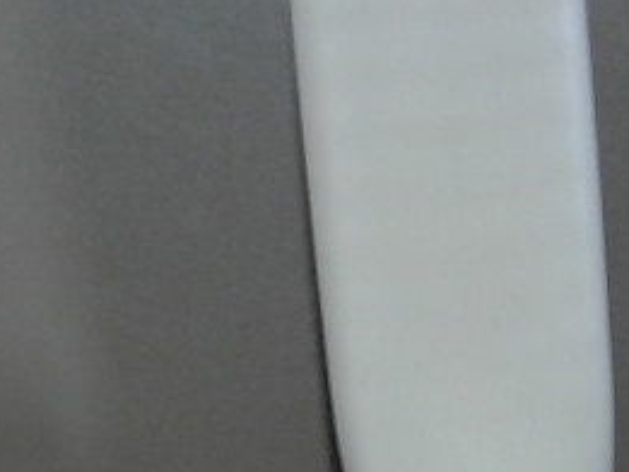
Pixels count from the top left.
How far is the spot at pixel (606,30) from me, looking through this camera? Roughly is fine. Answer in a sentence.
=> The spot at pixel (606,30) sits about 21 cm away.
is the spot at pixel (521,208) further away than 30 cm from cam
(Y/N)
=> N
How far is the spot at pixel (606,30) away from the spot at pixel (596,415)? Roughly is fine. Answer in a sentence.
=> They're about 7 cm apart.
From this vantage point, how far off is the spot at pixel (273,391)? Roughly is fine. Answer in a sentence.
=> That's 21 cm.
